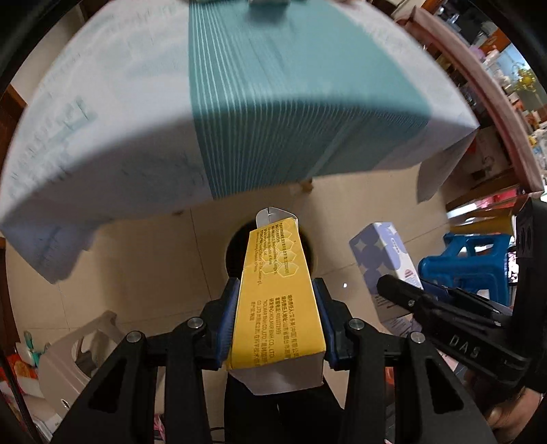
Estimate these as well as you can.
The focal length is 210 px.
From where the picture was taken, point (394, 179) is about 918 mm away.
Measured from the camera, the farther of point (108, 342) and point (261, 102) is point (108, 342).
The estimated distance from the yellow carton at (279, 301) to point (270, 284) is 13 mm.
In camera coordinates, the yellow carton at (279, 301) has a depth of 96 mm.
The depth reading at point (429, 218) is 925 mm.
